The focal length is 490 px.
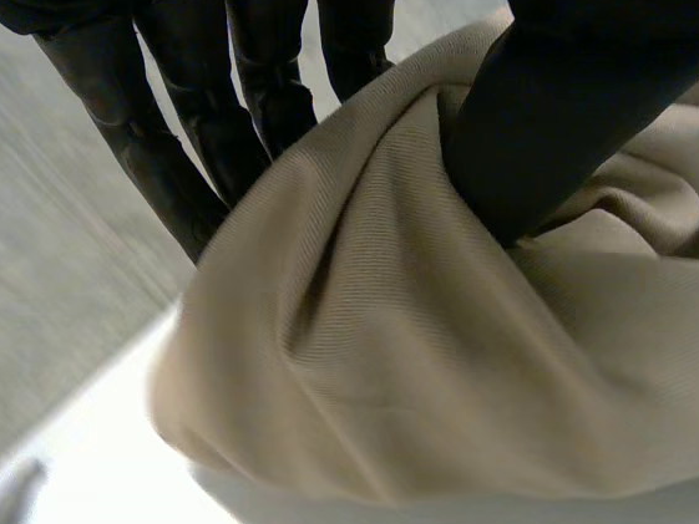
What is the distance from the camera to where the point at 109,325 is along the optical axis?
563mm

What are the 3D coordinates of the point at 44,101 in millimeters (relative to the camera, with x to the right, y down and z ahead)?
(-336, -177, 531)

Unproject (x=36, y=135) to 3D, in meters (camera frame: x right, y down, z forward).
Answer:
(-0.342, -0.139, 0.526)

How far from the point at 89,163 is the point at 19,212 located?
0.091m

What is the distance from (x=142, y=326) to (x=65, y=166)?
0.665 ft

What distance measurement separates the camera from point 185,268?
0.614 meters

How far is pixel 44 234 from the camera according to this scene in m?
0.528

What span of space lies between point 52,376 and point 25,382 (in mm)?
26

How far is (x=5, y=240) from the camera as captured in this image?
50.8cm

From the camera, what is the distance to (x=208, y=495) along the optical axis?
286mm

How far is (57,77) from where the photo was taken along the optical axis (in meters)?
0.538

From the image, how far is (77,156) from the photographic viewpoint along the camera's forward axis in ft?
1.799

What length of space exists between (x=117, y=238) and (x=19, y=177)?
4.59 inches

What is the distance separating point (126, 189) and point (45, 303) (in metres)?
0.157

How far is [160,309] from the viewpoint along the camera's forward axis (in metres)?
0.595

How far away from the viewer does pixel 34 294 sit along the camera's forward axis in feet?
1.710

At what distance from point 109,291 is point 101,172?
0.140m

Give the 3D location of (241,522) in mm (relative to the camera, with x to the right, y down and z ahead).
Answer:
(-60, 144, 263)
